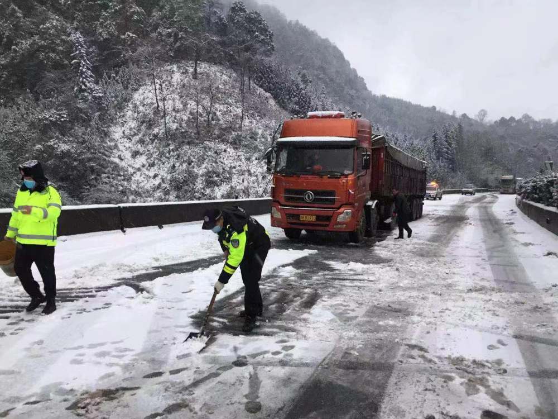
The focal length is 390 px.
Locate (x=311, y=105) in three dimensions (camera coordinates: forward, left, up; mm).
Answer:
(67625, -5678, 18006)

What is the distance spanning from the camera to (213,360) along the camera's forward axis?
3.79 m

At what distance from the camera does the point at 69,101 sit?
1550 inches

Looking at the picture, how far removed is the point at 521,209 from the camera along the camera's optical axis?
25.5 m

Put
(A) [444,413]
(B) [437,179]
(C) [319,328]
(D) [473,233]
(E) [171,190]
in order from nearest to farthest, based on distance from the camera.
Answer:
(A) [444,413] → (C) [319,328] → (D) [473,233] → (E) [171,190] → (B) [437,179]

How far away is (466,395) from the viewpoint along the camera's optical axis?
10.4 ft

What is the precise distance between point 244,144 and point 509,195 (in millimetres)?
48298

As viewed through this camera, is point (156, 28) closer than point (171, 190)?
No

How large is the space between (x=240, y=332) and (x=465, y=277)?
489 centimetres

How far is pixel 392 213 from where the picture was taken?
48.1 feet

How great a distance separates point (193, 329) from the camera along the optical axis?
460 centimetres

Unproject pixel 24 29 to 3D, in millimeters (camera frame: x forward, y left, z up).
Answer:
(43094, 28237, 19948)

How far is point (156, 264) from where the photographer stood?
8.23 m

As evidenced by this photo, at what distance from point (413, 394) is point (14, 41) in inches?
2103

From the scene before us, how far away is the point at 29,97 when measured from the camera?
39.8 meters

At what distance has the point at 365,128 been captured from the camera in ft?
37.0

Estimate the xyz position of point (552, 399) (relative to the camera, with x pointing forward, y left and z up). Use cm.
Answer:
(312, -220, -153)

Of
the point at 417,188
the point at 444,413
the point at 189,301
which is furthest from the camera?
the point at 417,188

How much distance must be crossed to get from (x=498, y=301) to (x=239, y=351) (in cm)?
409

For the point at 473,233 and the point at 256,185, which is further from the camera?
the point at 256,185

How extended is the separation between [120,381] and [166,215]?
35.8ft

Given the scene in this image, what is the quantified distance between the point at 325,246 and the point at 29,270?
744 centimetres

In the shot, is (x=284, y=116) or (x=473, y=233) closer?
(x=473, y=233)
